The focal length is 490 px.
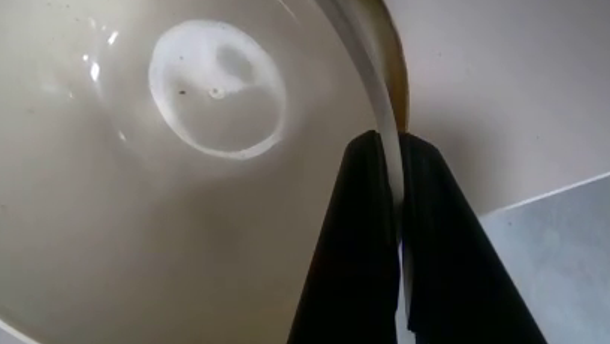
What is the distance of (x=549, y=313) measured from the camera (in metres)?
0.534

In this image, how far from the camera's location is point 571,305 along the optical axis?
1.719 feet

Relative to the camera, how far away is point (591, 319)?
514mm

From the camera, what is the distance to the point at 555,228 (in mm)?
540

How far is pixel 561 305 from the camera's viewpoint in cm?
52.9

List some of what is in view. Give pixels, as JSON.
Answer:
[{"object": "cream bowl", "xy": [103, 132]}]

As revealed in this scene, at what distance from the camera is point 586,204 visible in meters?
0.527

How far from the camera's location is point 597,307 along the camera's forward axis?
1.681 ft
